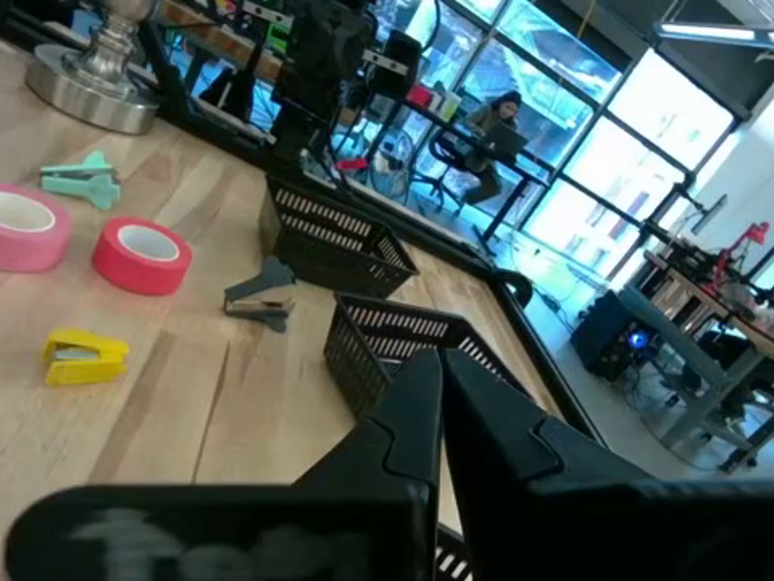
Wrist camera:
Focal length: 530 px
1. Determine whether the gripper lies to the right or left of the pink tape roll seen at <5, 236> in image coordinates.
right
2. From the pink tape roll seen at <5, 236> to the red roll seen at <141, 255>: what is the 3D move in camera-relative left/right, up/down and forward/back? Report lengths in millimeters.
right by 53, down by 8 and forward by 52
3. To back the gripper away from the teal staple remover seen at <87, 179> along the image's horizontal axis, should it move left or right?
right
